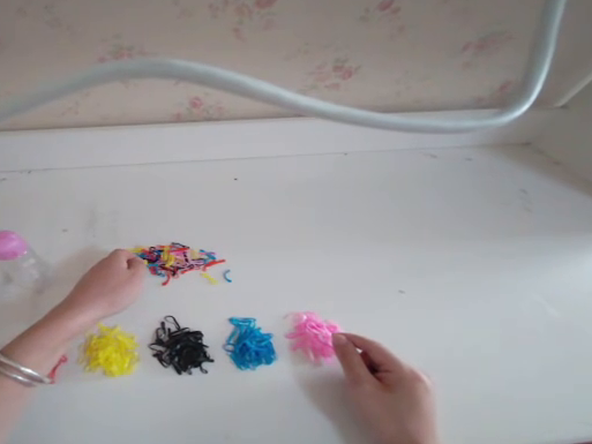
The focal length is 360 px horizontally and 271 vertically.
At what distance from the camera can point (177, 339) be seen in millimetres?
383

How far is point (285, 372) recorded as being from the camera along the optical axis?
1.319ft

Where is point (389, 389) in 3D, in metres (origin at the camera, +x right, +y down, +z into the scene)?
(0.075, 0.194, 0.358)

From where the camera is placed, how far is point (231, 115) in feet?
2.003

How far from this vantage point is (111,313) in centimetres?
32.1

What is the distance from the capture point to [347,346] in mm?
398

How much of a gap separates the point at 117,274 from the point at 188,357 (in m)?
0.145

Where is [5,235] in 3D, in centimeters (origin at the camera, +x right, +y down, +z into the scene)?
(-28.4, 1.8, 29.0)

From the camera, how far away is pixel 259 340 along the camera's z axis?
1.353 ft

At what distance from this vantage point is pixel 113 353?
34.7 centimetres

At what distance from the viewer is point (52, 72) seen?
0.417m

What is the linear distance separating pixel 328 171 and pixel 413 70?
0.244 meters

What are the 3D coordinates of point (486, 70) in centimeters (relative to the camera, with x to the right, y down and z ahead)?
(30.2, -33.7, 71.6)

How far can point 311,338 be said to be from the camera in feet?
1.419
